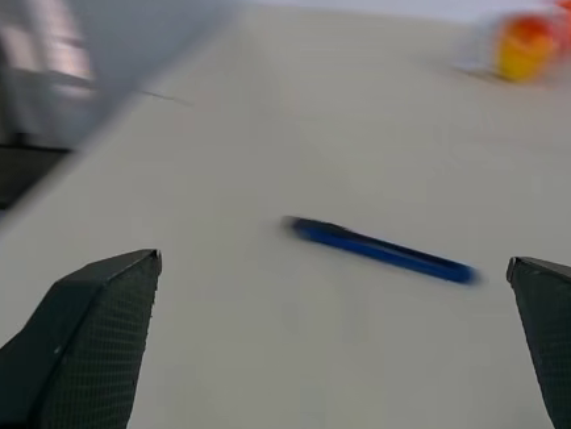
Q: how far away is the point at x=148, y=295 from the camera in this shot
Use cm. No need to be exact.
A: 10 centimeters, roughly.
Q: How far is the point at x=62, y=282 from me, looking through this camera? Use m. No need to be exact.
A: I'd say 0.08 meters.
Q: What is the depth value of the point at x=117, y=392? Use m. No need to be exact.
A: The camera is 0.08 meters from the point at x=117, y=392.
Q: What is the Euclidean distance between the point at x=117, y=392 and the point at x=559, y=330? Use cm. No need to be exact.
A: The distance is about 7 centimeters.
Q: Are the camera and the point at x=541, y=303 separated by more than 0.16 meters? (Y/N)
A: N
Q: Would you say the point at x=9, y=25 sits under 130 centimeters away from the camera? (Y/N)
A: Y
